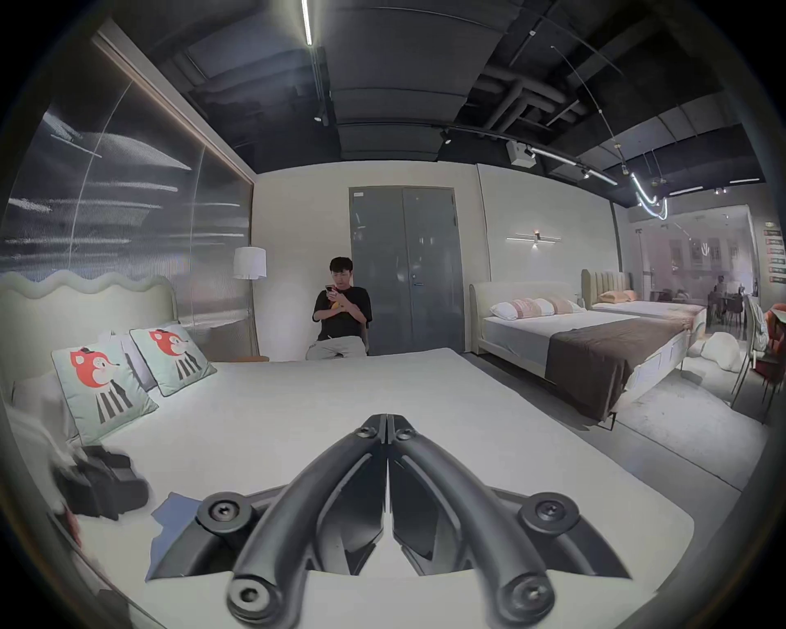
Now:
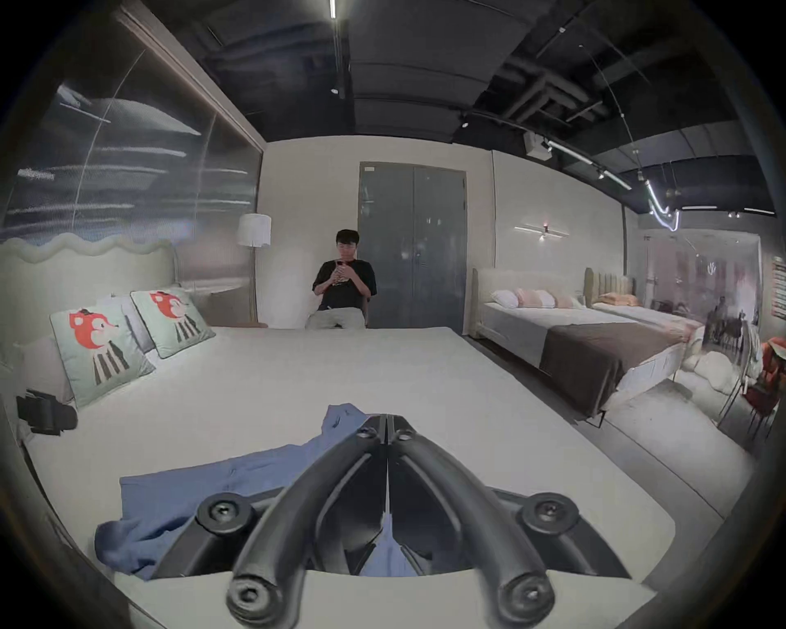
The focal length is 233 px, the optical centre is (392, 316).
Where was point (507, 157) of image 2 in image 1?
[492, 169]
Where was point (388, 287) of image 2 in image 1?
[387, 311]
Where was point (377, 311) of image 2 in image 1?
[378, 337]
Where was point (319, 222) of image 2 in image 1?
[313, 251]
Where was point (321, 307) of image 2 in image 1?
[320, 337]
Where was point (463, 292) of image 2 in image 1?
[461, 309]
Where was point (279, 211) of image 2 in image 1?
[273, 243]
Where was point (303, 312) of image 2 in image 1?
[303, 343]
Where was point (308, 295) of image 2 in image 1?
[308, 325]
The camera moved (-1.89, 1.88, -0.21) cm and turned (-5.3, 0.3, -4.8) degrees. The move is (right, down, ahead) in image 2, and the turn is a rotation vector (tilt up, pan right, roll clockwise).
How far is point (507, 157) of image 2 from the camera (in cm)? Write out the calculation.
Same point in image 1: (492, 169)
Lens distortion: too large to triangulate
Depth ≈ 277.3 cm
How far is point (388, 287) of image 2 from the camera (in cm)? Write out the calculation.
Same point in image 1: (387, 311)
Lens distortion: small
With the camera's turn undone = (387, 311) rotated by (5.3, -0.3, 4.8) degrees = (387, 289)
Disparity in y = 289 - 287 = 2 px, too small to triangulate
Depth ≈ 301.4 cm
